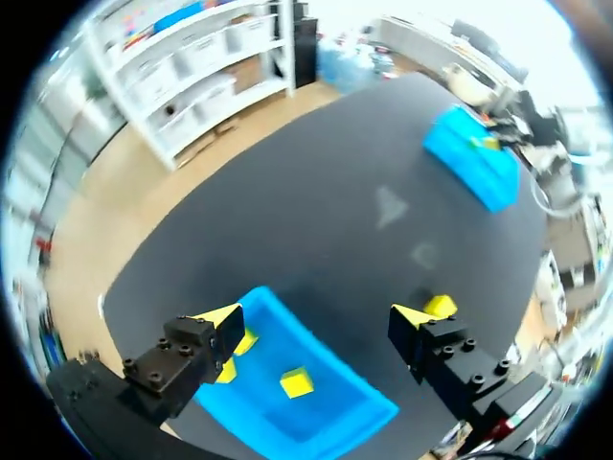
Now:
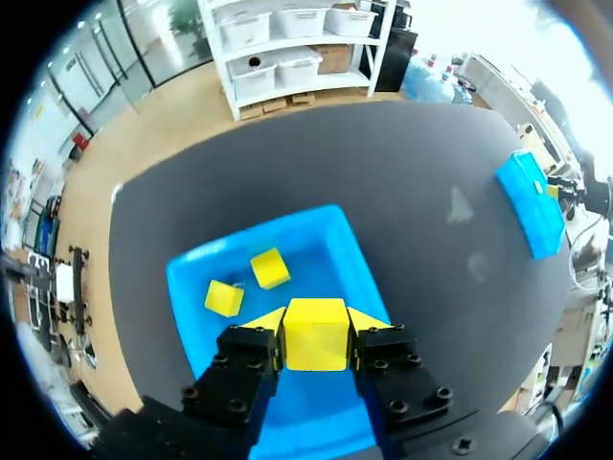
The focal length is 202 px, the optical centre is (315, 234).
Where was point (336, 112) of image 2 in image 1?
[245, 160]
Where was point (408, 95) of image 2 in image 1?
[326, 80]
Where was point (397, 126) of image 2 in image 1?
[306, 146]
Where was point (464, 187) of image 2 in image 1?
[390, 180]
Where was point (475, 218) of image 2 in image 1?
[411, 208]
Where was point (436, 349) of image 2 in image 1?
hidden
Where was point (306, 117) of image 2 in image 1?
[220, 178]
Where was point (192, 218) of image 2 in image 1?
[169, 309]
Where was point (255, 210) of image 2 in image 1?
[210, 287]
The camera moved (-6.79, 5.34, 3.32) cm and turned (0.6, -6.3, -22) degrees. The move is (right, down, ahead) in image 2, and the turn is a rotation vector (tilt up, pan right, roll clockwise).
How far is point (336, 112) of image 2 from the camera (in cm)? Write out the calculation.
In image 1: (245, 160)
Lens distortion: too large to triangulate
Estimated depth ≈ 30.5 cm
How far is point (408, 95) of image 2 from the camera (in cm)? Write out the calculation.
In image 1: (326, 80)
Lens distortion: too large to triangulate
Estimated depth ≈ 135.1 cm
